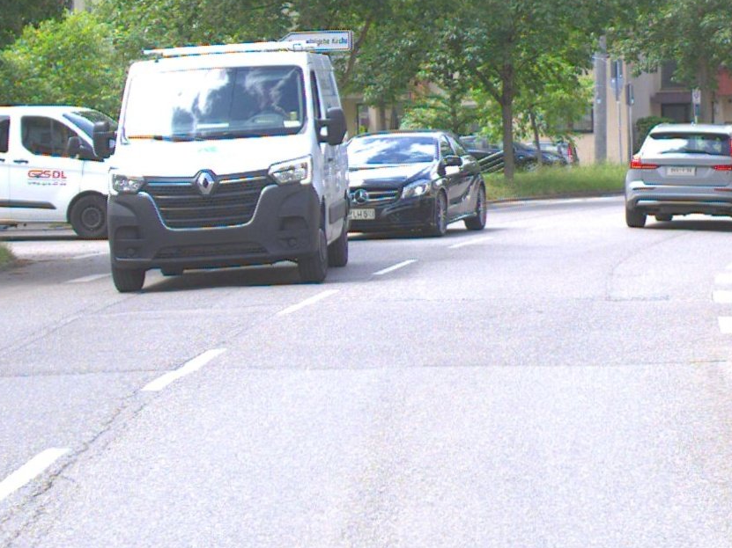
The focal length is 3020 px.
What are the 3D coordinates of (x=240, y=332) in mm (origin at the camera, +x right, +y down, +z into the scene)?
(-907, 423, 21925)

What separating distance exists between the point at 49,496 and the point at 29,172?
3253cm

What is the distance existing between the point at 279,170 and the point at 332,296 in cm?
251

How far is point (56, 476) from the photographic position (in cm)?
1332

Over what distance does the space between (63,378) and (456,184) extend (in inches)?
830

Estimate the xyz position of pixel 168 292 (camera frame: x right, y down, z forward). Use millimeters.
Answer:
(-1790, 167, 27458)

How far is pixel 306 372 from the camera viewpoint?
18.8 m

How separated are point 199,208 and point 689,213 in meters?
14.1

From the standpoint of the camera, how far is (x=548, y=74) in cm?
7151

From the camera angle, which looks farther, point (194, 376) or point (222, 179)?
point (222, 179)

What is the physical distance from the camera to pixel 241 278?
1102 inches

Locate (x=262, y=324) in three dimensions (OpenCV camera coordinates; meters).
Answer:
(-0.78, 0.37, 22.71)

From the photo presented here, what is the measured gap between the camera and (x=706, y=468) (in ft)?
43.6

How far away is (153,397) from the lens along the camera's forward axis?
17.0 m

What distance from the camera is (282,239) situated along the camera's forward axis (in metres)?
28.0

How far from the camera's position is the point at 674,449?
46.1 ft

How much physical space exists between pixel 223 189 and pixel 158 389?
10647 millimetres

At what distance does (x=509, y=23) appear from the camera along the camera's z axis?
5766 cm

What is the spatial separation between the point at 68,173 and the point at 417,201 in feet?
24.3
